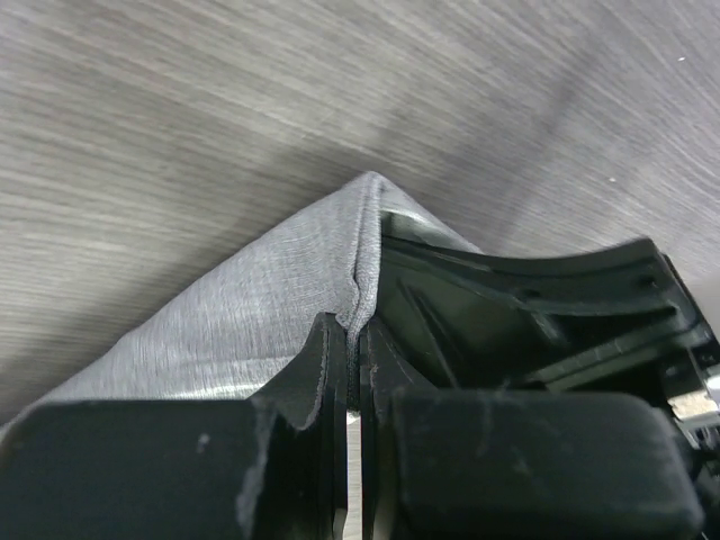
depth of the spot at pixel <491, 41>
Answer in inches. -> 6.9 inches
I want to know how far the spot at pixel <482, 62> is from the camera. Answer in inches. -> 7.1 inches
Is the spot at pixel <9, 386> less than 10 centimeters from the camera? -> No
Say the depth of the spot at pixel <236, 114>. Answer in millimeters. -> 153 millimeters
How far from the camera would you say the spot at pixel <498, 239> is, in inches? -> 9.2 inches
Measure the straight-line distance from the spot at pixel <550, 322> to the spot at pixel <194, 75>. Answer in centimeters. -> 14.0 centimeters
